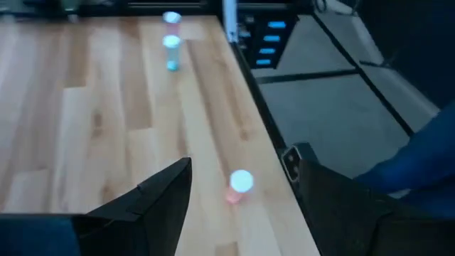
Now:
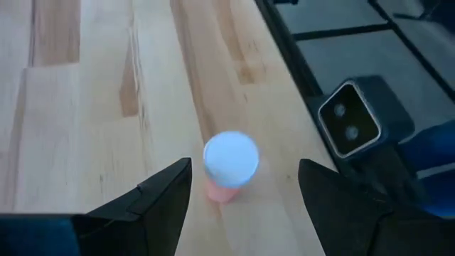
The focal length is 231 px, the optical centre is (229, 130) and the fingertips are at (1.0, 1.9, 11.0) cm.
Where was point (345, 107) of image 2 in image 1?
[293, 157]
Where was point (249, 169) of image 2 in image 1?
[249, 185]
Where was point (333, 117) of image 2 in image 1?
[288, 161]
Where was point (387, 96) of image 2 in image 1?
[311, 154]
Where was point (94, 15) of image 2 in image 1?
[157, 101]
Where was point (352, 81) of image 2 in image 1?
[295, 146]
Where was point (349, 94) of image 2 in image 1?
[294, 151]
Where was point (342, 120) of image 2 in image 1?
[292, 163]
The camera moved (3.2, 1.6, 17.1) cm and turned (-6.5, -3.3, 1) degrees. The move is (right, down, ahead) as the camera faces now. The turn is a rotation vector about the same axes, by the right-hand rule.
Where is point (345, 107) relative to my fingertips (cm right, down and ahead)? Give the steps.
Same point in image 1: (293, 157)
Lens distortion: small
Without the rotation = (293, 157) rotated by (6.5, 3.3, -1) degrees = (307, 130)
Disparity in x = 307 - 345 = -38 px
Pixels from centre = 307 - 229 = 78 px
Depth = (focal length × move right - pixels from centre × move ahead) / disparity = (231 × 3.2 - 78 × 17.1) / (-38) = (739.2 - 1333.8) / (-38) = -594.6 / (-38) = 15.6 cm
Right of the camera = (x - centre x) × depth / focal length = (345 - 229) × 15.6 / 231 = 7.8 cm
Down from the camera = (y - centre y) × depth / focal length = (107 - 130) × 15.6 / 231 = -1.6 cm
From the fingertips = (right, down, depth) - fingertips = (7.8, -1.6, 15.6) - (1.0, 1.9, 11.0) = (6.8, -3.5, 4.6) cm
Would closing now pinch that exact spot? no
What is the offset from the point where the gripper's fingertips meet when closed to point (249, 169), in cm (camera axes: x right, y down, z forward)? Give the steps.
Same point in image 1: (249, 185)
Lens distortion: small
Without the rotation = (249, 185) rotated by (6.5, 3.3, -1) degrees = (263, 158)
Disparity in x = 263 - 249 = 14 px
Pixels from centre = 263 - 229 = 34 px
Depth = (focal length × move right - pixels from centre × move ahead) / disparity = (231 × 3.2 - 34 × 17.1) / 14 = (739.2 - 581.4) / 14 = 157.8 / 14 = 11.3 cm
Right of the camera = (x - centre x) × depth / focal length = (249 - 229) × 11.3 / 231 = 1.0 cm
Down from the camera = (y - centre y) × depth / focal length = (169 - 130) × 11.3 / 231 = 1.9 cm
From the fingertips = (right, down, depth) - fingertips = (1.0, 1.9, 11.3) - (1.0, 1.9, 11.0) = (0.0, 0.0, 0.3) cm
Would closing now pinch that exact spot? yes
